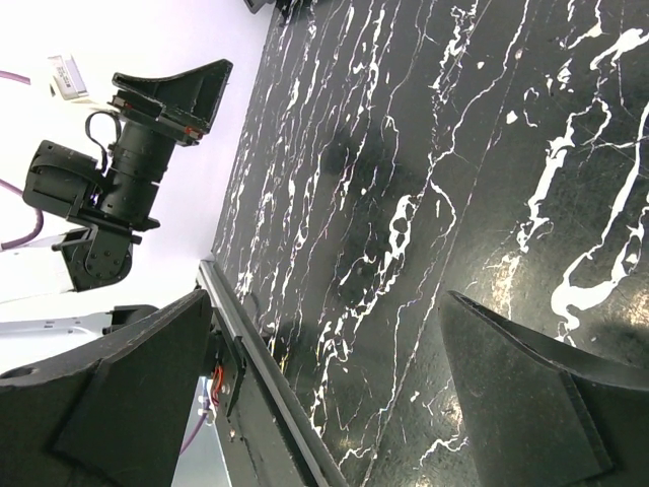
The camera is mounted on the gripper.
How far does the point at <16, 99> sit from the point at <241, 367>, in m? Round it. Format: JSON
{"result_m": 0.57}
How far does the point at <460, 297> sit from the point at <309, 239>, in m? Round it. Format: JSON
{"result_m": 0.27}
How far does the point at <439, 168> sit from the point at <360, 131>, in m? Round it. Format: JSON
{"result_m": 0.12}
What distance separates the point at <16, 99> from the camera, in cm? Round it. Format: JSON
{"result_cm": 63}
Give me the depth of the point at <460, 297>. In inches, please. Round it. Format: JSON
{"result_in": 5}
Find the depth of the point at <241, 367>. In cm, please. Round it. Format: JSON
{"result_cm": 49}
